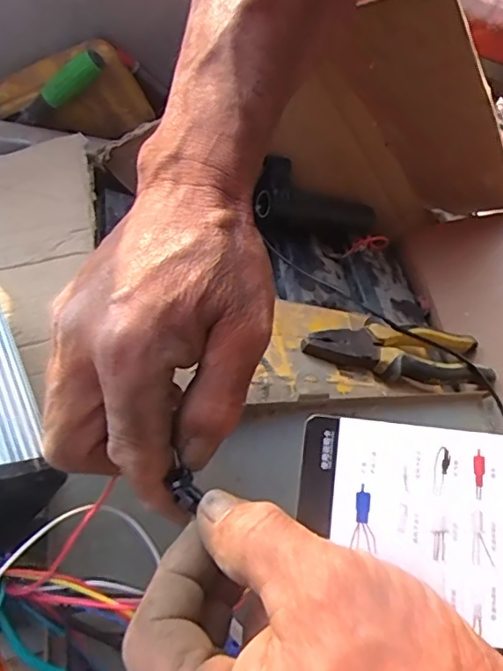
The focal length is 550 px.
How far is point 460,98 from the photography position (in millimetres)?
454

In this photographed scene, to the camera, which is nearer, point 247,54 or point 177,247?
point 177,247

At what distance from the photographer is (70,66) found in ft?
1.471

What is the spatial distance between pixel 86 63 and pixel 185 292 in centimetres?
32.8

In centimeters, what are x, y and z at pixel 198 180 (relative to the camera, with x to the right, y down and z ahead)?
(-2.3, -6.8, 23.6)

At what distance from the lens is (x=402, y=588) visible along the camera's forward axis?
6.56 inches

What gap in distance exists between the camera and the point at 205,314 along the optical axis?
216 mm

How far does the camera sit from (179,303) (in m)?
0.212

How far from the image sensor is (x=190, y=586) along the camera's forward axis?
20.1cm

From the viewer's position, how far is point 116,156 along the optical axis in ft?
1.533

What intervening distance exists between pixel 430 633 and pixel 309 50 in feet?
0.856

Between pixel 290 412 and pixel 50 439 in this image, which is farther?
pixel 290 412

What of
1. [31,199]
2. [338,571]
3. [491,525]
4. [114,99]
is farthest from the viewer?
[114,99]

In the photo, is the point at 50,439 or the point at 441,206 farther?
the point at 441,206

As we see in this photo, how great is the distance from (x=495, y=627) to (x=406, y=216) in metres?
0.484

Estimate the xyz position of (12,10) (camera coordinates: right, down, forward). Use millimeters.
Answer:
(-205, -283, 472)

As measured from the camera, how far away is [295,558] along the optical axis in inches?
6.94

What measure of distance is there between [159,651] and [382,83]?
45.4cm

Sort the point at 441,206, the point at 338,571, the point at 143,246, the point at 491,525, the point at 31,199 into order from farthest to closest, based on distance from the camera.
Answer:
the point at 441,206 > the point at 31,199 > the point at 143,246 > the point at 491,525 > the point at 338,571

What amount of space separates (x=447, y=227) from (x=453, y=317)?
0.433 ft

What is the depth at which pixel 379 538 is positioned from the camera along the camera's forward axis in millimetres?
200

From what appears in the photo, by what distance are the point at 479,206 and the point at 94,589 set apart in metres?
0.536

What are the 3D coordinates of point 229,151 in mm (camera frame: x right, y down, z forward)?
(-10, -82, 237)
